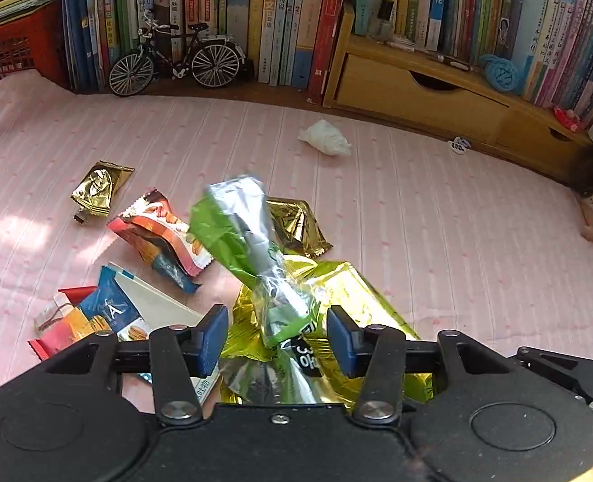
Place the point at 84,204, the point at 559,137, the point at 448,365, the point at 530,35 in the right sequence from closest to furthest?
1. the point at 448,365
2. the point at 84,204
3. the point at 530,35
4. the point at 559,137

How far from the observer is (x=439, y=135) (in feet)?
1.386

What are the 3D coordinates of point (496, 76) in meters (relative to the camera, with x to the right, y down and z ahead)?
(0.257, -0.205, 0.336)

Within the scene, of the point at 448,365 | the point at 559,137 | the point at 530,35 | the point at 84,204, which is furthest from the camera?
the point at 559,137

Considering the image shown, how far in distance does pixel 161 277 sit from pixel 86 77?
13.05 inches

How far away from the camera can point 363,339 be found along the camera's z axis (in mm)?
104

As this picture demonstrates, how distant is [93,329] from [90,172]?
0.506 ft

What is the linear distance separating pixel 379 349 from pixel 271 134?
0.312 metres

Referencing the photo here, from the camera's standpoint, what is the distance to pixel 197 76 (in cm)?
38.7

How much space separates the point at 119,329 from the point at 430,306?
0.796ft

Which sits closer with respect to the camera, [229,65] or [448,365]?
[448,365]

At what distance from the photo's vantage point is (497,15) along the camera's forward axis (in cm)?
32.0

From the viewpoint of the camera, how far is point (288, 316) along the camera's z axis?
0.465 ft

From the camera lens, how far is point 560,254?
338 mm

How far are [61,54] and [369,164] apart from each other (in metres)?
0.432

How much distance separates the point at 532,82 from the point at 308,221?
38.4cm

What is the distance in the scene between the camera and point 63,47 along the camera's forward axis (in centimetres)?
31.7

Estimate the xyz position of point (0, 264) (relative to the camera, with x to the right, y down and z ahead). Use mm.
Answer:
(-267, 25, 217)

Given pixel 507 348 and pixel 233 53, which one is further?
pixel 233 53

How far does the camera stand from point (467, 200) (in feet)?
1.158

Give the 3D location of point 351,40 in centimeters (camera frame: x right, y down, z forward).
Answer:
(6.9, -24.0, 35.0)

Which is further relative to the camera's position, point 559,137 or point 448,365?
point 559,137

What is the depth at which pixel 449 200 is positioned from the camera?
1.140 ft
